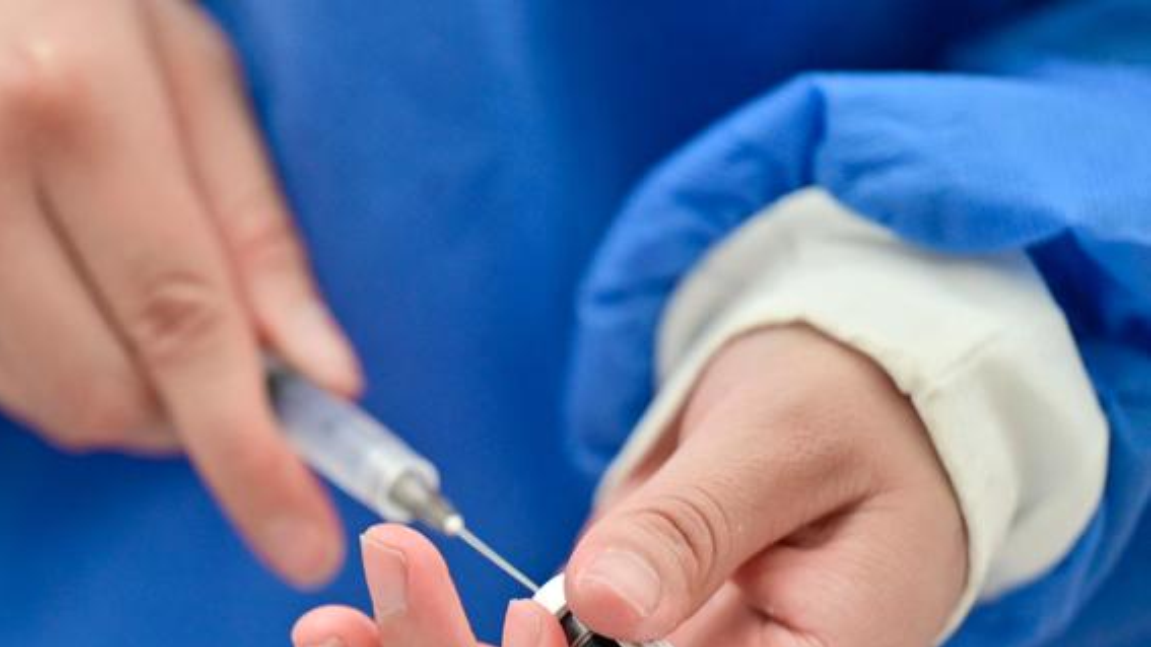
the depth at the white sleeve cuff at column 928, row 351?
approximately 11.2 inches
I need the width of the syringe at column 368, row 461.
approximately 0.5 inches
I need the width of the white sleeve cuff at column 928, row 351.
approximately 2.6 inches
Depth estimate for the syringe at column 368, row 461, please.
approximately 13.5 inches
